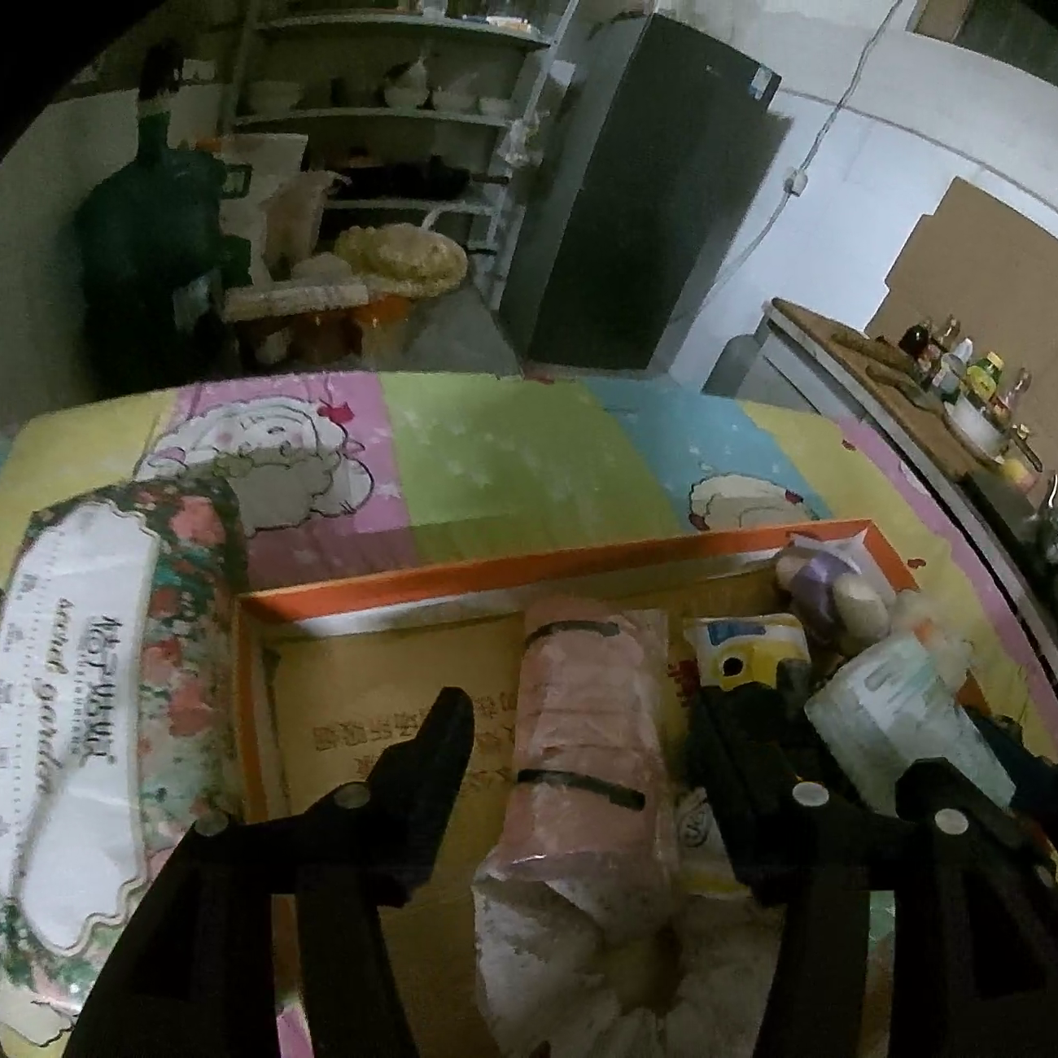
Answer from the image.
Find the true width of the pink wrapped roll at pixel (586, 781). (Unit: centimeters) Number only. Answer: 4.0
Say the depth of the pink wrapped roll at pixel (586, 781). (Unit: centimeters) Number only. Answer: 11.3
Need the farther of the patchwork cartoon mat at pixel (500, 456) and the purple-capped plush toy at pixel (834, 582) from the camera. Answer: patchwork cartoon mat
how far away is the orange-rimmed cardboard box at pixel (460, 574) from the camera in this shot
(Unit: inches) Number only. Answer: 5.9
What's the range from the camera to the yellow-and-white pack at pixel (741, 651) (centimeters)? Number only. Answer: 16.7
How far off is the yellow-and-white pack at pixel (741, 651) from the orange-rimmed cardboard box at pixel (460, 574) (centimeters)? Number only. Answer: 9.8
